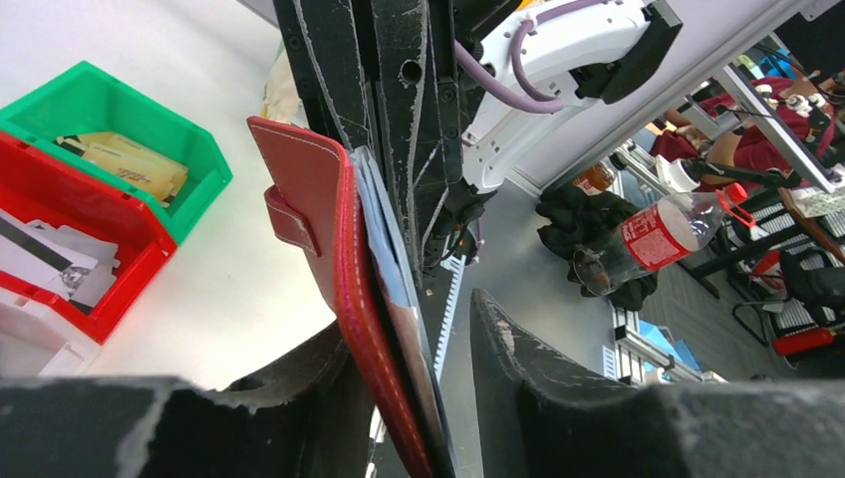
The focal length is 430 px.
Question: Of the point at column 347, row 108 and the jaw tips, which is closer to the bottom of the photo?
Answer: the jaw tips

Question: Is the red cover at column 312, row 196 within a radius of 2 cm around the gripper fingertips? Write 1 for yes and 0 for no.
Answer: 0

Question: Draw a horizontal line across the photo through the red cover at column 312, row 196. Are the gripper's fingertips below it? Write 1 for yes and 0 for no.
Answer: 1

